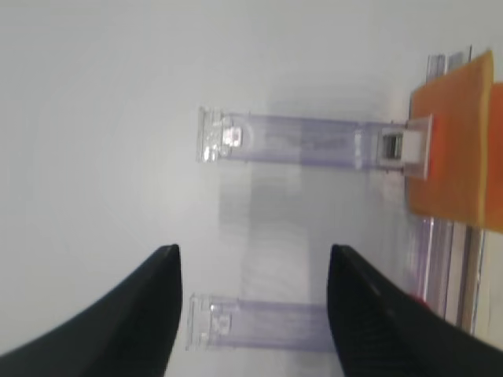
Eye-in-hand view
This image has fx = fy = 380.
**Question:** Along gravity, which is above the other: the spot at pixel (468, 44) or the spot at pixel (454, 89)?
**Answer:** The spot at pixel (454, 89)

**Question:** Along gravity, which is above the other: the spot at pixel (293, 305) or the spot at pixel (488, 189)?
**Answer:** The spot at pixel (488, 189)

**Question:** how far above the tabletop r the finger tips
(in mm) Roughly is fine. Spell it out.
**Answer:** One hundred sixty-nine millimetres

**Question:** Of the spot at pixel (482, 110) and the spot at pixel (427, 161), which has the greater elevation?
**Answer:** The spot at pixel (482, 110)

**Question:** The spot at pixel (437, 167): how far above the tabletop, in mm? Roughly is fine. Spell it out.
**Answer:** Fifty-one millimetres

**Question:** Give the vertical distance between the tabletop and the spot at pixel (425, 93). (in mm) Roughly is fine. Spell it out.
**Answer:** Twenty-six millimetres

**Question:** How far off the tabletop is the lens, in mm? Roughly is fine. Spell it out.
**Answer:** Two hundred eighty-eight millimetres

